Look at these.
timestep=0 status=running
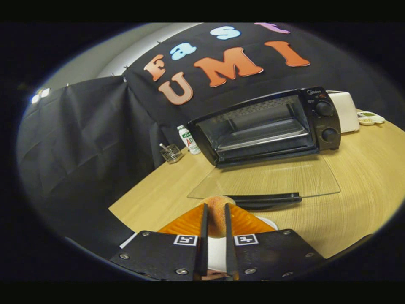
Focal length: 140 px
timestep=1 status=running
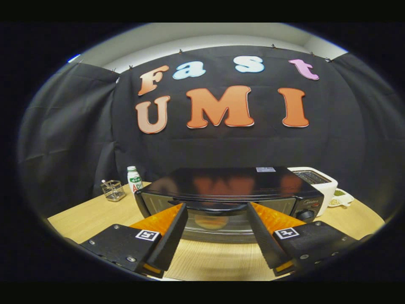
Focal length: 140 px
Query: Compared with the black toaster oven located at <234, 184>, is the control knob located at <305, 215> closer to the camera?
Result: yes
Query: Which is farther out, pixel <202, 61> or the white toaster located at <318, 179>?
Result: pixel <202, 61>
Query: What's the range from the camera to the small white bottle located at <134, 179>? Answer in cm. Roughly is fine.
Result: 53 cm
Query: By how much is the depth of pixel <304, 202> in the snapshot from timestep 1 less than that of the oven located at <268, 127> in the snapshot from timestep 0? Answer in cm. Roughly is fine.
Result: 24 cm
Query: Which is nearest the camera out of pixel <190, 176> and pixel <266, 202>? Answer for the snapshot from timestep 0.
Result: pixel <266, 202>
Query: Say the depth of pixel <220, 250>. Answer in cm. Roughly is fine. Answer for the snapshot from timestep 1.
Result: 24 cm
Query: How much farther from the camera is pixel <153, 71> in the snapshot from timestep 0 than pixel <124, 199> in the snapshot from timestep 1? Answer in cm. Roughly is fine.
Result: 37 cm
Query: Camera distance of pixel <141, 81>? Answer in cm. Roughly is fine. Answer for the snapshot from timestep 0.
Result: 105 cm
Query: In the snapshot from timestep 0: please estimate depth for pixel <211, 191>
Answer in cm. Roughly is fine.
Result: 34 cm
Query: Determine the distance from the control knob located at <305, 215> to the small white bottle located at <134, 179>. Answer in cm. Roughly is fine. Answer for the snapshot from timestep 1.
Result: 60 cm
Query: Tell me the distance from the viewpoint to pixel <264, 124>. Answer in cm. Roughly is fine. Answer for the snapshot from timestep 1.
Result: 67 cm
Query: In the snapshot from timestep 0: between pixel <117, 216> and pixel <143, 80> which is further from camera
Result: pixel <143, 80>
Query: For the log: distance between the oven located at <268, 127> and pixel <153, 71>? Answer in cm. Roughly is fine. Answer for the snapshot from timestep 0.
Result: 108 cm
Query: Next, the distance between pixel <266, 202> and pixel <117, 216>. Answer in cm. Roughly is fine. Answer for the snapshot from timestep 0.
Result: 54 cm
